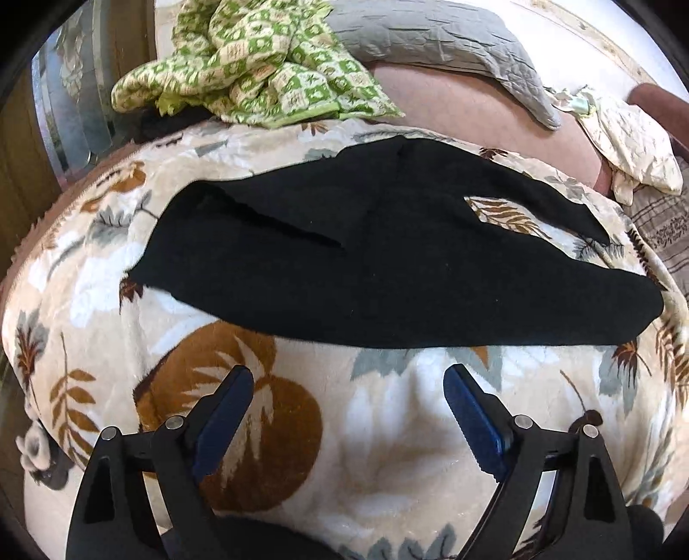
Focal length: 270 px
Distance of the point at (242, 158) relative to the point at (130, 228) (centimeters)?
I'd say 17.1 cm.
Distance of the point at (130, 228) from the lens (centimeters)?
I'd estimate 18.6 cm.
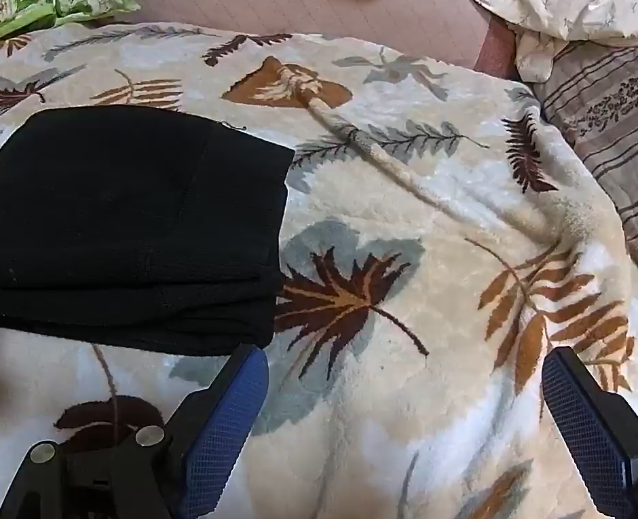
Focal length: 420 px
Distance of the point at (234, 120) relative to the point at (415, 440) (centimeters)?
I'd say 29.0 cm.
Distance of the point at (415, 440) from the lens (centimeters)?
I'd estimate 17.7 cm.
